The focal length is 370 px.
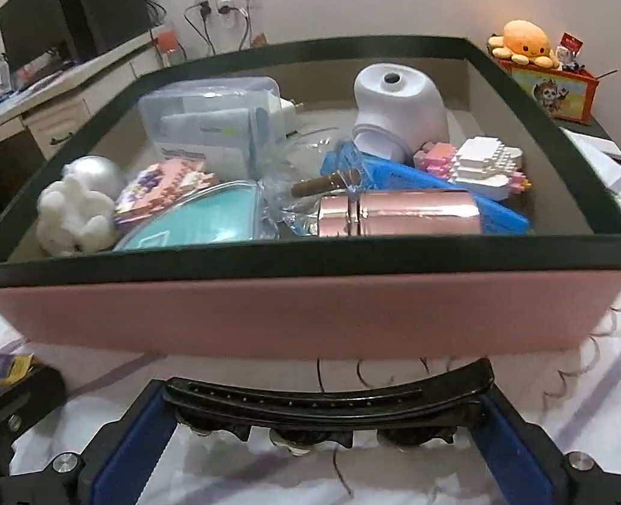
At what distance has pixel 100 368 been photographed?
0.474 ft

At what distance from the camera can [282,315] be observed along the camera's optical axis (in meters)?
0.117

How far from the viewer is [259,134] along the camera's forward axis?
194 millimetres

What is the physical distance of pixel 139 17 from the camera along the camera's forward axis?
3.323ft

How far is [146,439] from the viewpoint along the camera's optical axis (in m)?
0.083

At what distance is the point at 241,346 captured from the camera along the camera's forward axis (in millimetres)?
133

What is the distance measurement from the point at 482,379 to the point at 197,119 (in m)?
0.195

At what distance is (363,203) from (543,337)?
8.2 cm

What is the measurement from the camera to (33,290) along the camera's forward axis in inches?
4.94

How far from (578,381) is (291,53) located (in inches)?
11.39

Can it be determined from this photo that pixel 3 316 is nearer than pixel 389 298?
No

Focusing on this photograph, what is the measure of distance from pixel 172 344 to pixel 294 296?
0.207ft

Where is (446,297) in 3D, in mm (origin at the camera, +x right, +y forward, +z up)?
(40, 103, -13)

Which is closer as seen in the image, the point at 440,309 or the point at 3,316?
the point at 440,309

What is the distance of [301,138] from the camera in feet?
0.820

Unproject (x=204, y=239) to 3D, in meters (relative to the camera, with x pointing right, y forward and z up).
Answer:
(-0.040, 0.135, 0.005)

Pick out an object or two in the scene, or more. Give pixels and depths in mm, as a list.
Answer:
- long black hair clip [327,401]: 95 mm
- orange plush [525,44]: 781 mm
- pink tube [399,221]: 112 mm

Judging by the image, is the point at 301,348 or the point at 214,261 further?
the point at 301,348
